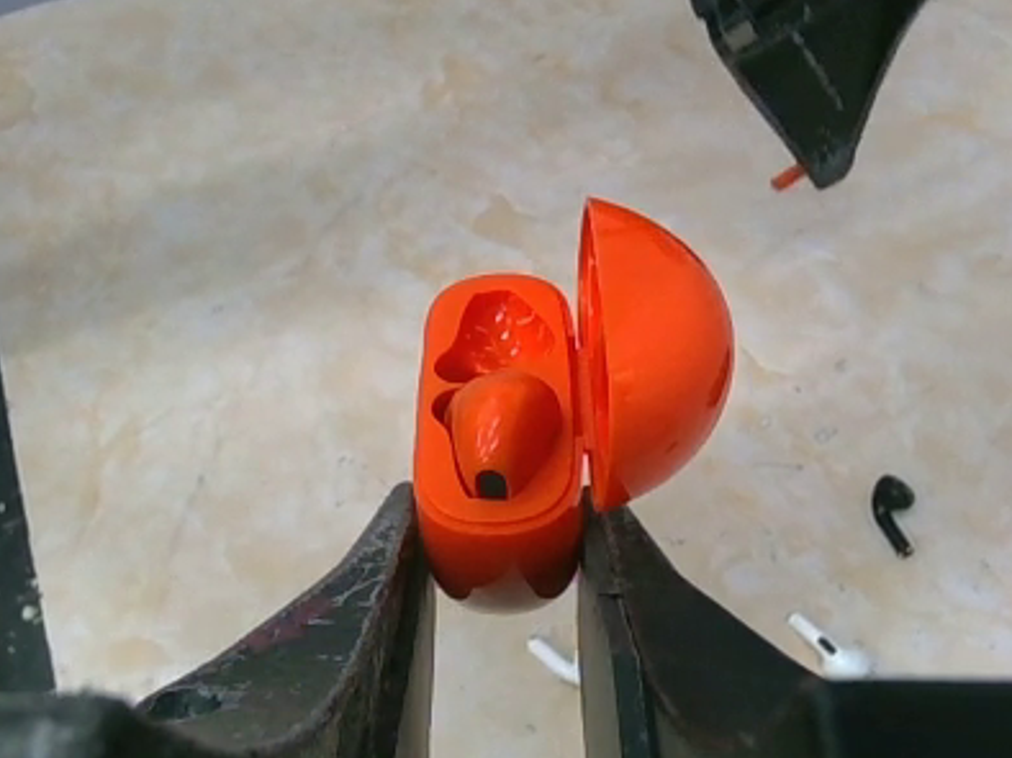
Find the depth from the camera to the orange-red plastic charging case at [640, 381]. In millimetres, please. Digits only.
109
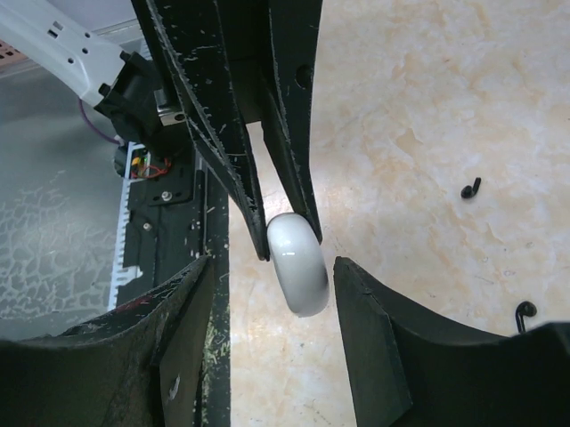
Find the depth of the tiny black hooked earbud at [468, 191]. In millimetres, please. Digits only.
393
